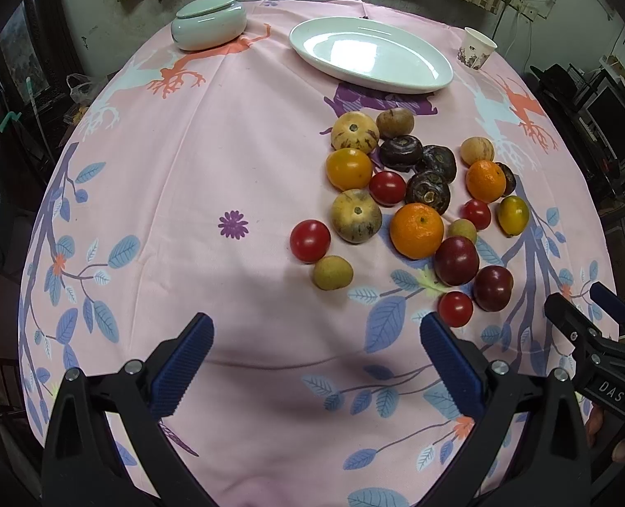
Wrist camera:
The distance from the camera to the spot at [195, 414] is 151 mm.
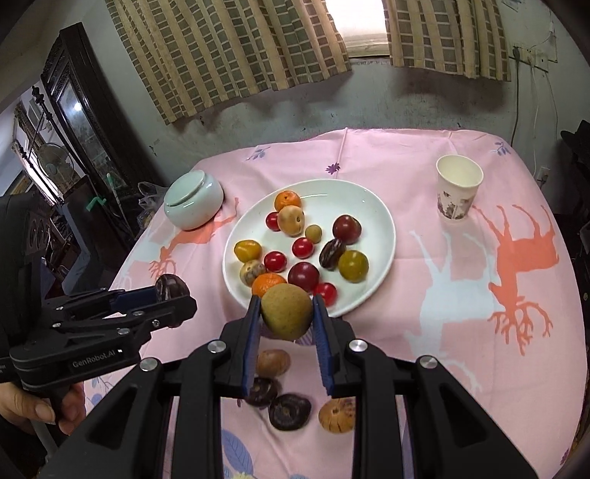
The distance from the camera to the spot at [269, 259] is 324 mm.
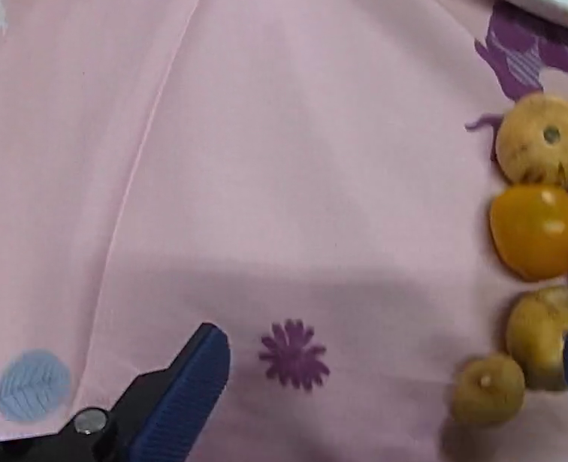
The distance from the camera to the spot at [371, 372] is 164 mm.
